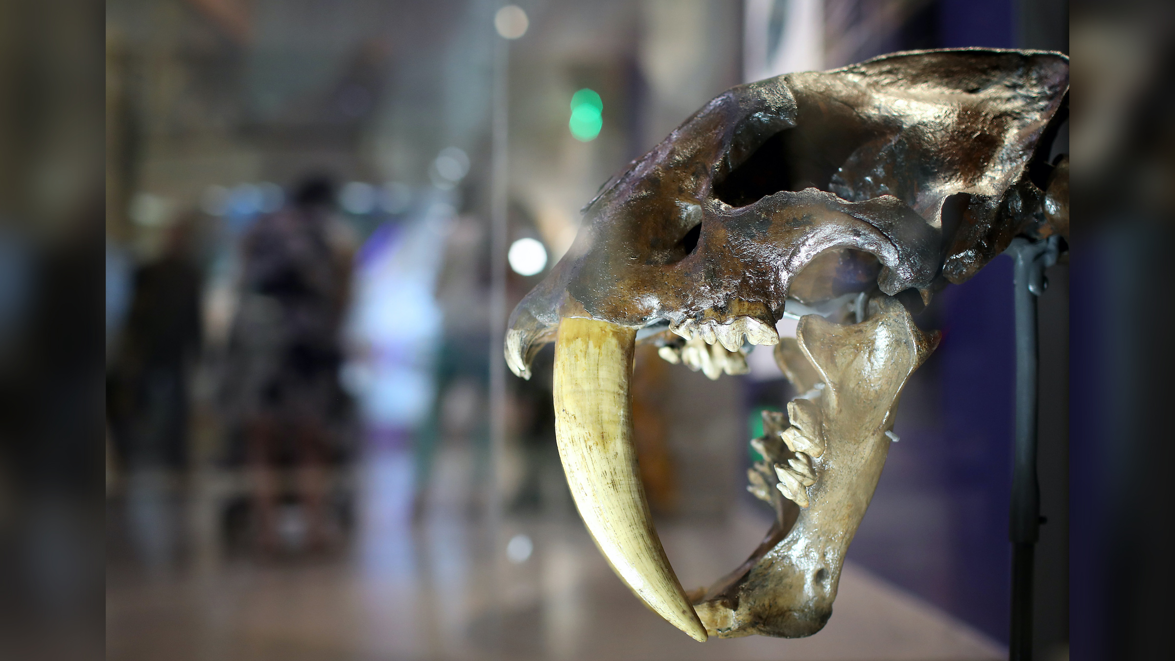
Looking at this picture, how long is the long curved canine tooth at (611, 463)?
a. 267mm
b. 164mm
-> b.
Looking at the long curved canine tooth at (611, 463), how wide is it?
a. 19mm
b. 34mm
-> b.
